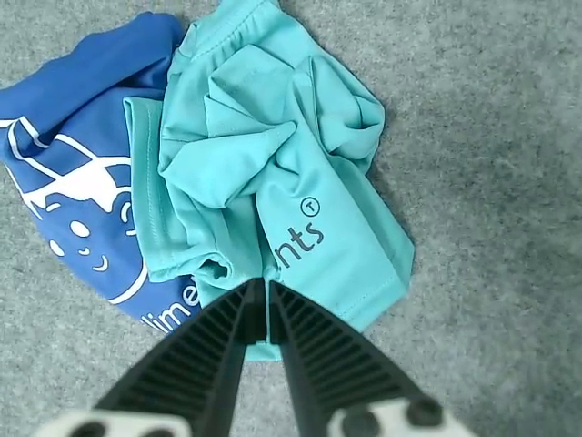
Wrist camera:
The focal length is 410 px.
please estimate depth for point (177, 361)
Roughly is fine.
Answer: 9 cm
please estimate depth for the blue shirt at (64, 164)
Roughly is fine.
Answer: 22 cm
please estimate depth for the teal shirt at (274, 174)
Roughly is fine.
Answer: 23 cm
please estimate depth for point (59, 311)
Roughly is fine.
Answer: 29 cm
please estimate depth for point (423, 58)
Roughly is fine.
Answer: 26 cm
